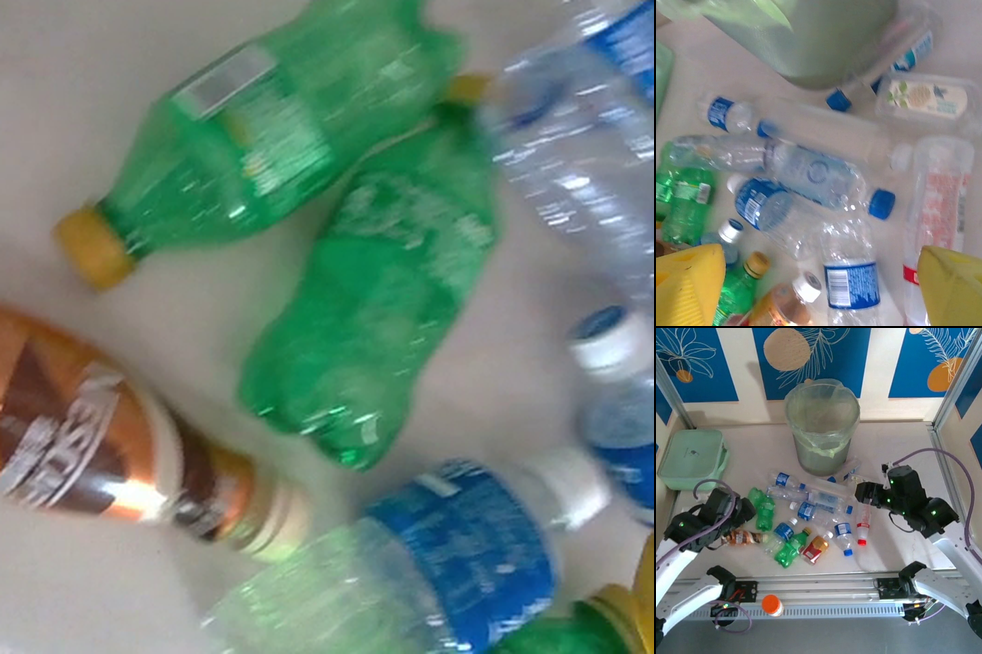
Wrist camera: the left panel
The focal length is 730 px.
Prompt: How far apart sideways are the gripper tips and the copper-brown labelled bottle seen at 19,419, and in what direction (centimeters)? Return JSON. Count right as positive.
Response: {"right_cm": -7}

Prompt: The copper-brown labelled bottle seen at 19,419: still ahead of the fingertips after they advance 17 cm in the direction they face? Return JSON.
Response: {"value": false}

